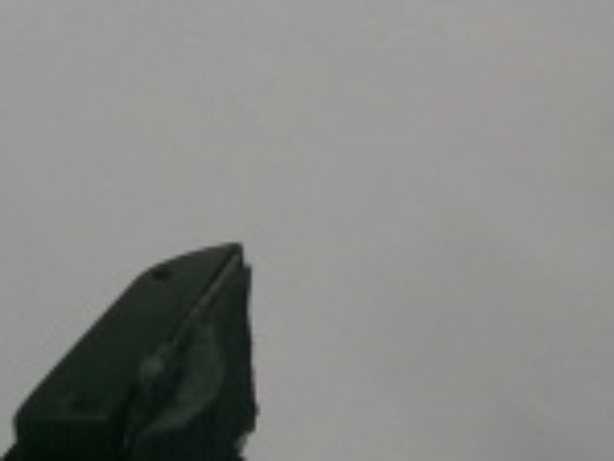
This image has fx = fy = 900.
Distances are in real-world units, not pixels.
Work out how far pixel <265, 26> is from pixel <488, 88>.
7.2 centimeters
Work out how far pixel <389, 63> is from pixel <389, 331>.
7.7 centimeters
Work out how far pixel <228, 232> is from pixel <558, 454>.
9.7 centimeters
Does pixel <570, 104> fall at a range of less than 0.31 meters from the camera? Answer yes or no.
yes
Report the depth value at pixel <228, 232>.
22.3 centimeters
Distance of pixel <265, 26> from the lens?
25.7 centimeters
